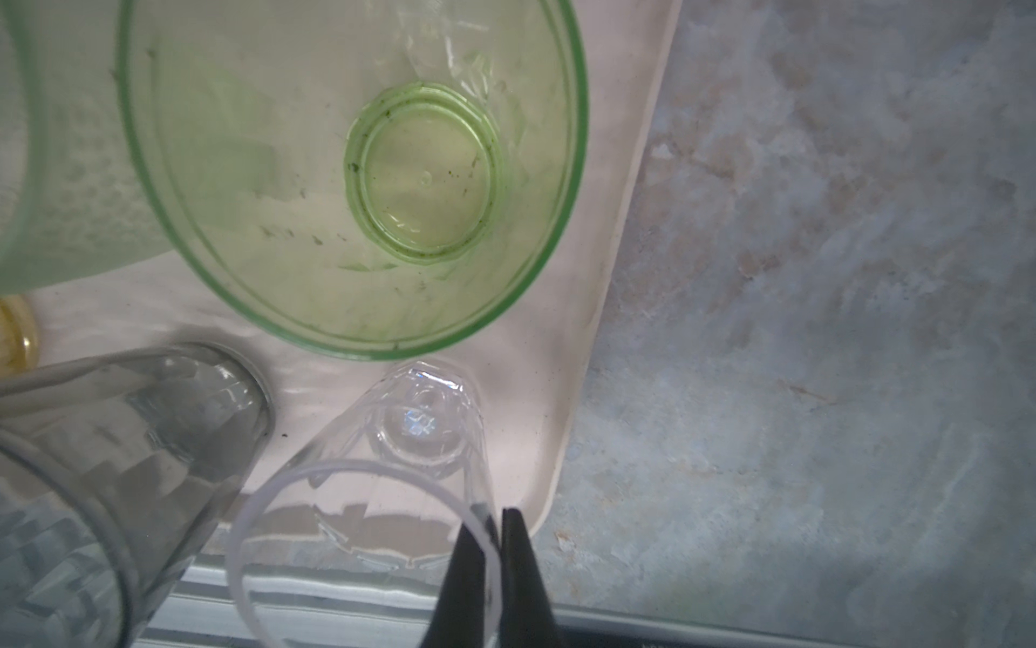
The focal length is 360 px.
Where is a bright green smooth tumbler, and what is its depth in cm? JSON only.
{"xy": [358, 144], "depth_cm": 13.0}
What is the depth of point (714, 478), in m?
0.17
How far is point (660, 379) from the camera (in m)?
0.16
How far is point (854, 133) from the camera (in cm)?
13.7
